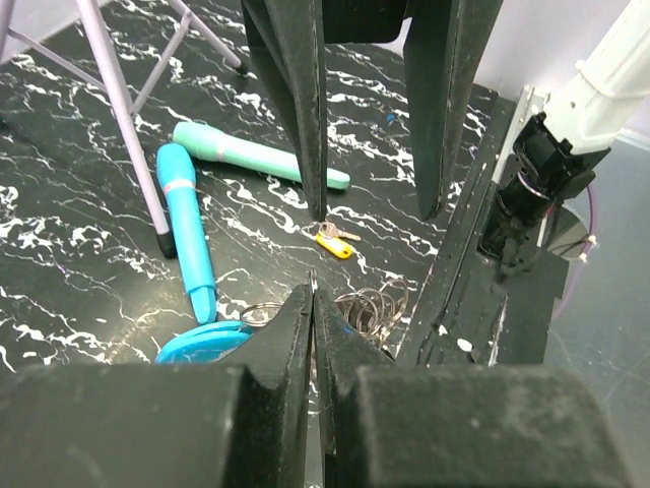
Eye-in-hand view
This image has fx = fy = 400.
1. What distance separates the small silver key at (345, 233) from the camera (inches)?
roughly 19.7 inches
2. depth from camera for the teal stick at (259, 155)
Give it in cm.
roughly 51.4 centimeters
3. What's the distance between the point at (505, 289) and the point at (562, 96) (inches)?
roughly 8.8 inches
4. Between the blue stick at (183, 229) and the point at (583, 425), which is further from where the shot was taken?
the blue stick at (183, 229)
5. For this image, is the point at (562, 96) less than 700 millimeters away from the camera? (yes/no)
yes
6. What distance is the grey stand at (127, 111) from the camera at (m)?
roughly 0.393 meters
